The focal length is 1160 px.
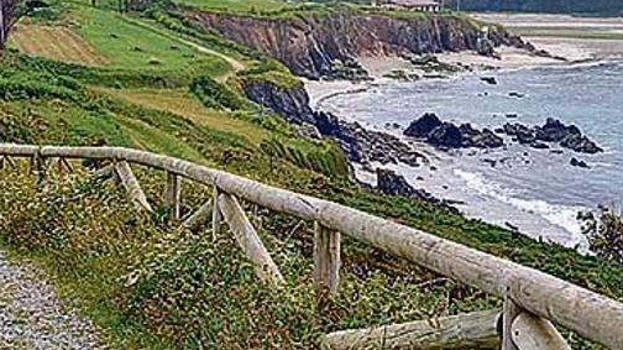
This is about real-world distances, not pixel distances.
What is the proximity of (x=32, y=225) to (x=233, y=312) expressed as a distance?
5245mm

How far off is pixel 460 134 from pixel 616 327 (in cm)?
7148

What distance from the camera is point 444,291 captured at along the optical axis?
5.92m

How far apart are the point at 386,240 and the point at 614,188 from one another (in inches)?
2260

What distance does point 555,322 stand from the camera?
13.2ft

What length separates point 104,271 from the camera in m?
9.93

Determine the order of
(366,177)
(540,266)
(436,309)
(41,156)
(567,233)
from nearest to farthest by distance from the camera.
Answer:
(436,309), (41,156), (540,266), (567,233), (366,177)

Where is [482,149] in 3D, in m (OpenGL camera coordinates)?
(10.75, 1.63, -73.28)

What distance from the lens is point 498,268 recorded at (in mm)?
4509

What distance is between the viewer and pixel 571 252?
37.9 meters

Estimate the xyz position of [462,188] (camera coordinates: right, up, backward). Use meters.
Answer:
(7.83, -0.71, -60.33)

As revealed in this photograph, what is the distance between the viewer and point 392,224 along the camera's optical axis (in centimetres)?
578

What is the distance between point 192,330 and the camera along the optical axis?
25.6 ft

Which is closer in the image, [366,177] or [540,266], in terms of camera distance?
[540,266]

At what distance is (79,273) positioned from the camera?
10.3m

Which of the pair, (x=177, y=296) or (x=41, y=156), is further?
(x=41, y=156)

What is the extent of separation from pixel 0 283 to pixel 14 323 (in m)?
1.51

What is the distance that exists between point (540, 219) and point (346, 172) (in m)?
9.18

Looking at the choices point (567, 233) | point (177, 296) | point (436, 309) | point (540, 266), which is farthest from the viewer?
point (567, 233)

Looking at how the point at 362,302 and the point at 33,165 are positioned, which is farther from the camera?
the point at 33,165

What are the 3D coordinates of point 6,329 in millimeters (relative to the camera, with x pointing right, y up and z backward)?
(-2345, -1190, -8834)

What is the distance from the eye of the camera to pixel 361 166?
6490cm

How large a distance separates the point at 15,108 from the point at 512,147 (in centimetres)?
4604
